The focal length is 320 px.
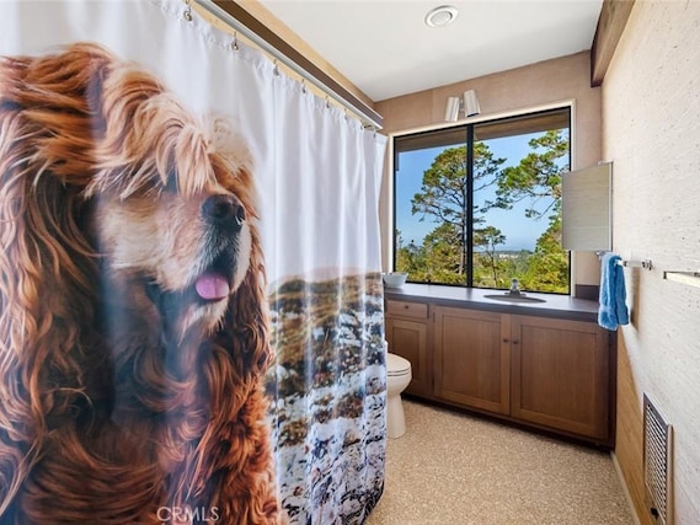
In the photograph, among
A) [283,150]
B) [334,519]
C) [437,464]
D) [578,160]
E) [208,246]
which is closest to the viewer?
[208,246]

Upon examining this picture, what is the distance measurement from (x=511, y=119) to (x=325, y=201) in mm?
2288

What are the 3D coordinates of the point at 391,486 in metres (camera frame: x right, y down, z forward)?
(0.23, 1.20, 1.69)

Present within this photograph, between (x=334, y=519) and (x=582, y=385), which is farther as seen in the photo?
(x=582, y=385)

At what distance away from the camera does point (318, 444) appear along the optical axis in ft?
4.03

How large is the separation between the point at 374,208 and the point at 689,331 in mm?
1225

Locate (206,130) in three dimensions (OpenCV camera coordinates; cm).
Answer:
(-37, -34, 84)

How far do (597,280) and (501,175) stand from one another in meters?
1.15

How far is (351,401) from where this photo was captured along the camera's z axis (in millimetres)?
1402

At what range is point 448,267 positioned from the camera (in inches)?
121

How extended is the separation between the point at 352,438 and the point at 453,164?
2.56 m

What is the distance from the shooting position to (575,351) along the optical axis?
190 cm

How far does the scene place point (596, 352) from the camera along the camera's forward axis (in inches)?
72.4

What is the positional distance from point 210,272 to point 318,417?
0.73 meters

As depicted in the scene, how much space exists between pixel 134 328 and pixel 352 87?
2.71m

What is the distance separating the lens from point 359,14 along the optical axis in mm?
1922

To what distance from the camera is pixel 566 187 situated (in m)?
2.12

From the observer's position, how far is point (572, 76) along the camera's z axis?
7.55 ft

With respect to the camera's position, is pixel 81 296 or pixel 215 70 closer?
pixel 81 296

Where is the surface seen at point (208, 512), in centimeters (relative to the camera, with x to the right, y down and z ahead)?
(-37, 66, 87)

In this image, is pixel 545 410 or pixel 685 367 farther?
pixel 545 410

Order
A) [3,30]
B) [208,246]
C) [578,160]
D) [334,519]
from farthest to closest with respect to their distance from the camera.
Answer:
1. [578,160]
2. [334,519]
3. [208,246]
4. [3,30]

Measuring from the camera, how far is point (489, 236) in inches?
113
